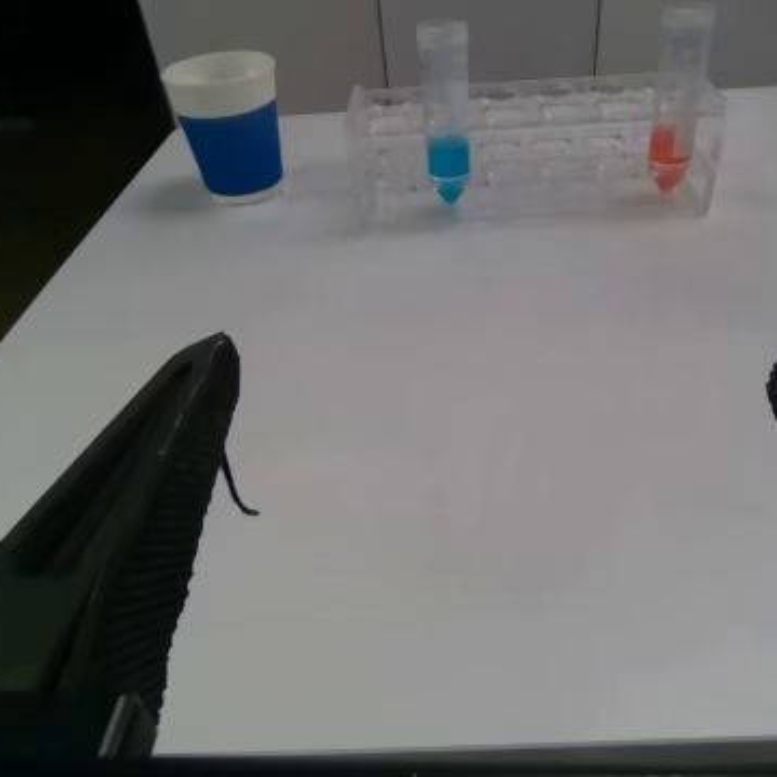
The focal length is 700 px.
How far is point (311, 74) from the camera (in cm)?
126.7
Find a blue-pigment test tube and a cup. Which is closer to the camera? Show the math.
Blue-pigment test tube: at (443, 35), depth ≈ 41.2 cm
Cup: at (219, 85), depth ≈ 45.4 cm
Compare the depths: 41.2 < 45.4
Closer to the camera: blue-pigment test tube
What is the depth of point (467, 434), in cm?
32.0
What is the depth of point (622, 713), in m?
0.220
